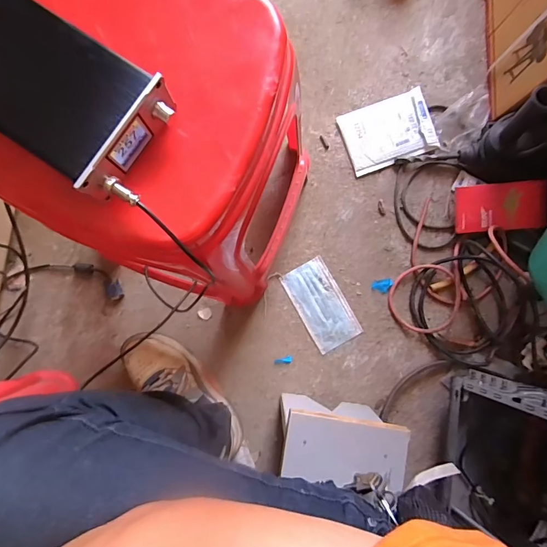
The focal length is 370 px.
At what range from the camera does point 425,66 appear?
2.481 feet

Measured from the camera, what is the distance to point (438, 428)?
72.0 centimetres

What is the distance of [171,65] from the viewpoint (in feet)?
1.032

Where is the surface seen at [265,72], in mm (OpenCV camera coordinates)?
(-7, -178, 318)

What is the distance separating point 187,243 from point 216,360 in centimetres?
44.3

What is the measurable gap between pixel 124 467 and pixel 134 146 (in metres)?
0.253

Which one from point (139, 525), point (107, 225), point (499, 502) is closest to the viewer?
point (139, 525)

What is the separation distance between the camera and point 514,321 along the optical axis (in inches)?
27.36

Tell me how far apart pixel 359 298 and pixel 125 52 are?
570mm

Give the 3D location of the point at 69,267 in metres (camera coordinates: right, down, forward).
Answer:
(-0.403, -0.012, 0.724)

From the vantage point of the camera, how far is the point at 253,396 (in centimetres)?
71.4

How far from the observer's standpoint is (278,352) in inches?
28.53

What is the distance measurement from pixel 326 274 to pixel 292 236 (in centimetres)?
10.1

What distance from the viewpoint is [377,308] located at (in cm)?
73.0

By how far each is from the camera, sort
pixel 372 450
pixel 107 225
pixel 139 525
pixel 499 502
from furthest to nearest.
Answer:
pixel 499 502, pixel 372 450, pixel 107 225, pixel 139 525

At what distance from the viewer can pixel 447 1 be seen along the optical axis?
30.14 inches

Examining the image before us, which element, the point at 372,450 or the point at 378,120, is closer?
the point at 372,450

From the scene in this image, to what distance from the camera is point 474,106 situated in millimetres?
742

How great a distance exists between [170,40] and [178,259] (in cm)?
19.3

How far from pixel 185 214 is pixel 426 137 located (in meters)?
0.601

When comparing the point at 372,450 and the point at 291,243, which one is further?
the point at 291,243

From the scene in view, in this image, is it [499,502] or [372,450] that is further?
[499,502]

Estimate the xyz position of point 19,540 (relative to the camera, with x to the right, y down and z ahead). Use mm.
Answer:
(-161, 169, 239)
